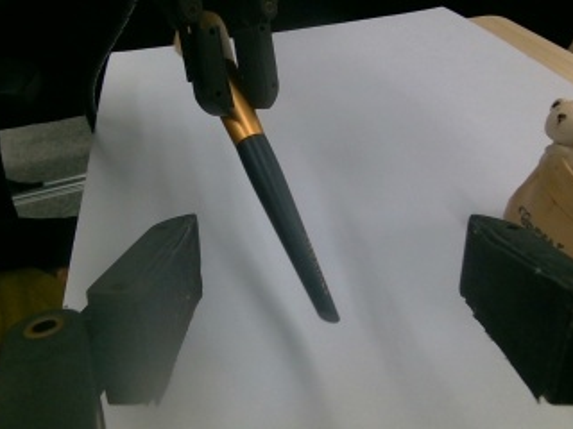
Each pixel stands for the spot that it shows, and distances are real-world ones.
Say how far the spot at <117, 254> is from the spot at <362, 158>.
210 mm

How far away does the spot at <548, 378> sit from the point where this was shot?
69 mm

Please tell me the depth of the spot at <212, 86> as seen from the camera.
179 mm

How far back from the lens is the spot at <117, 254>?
279 mm

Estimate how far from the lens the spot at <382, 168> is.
324 mm

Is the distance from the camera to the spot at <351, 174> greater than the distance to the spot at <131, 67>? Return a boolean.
False

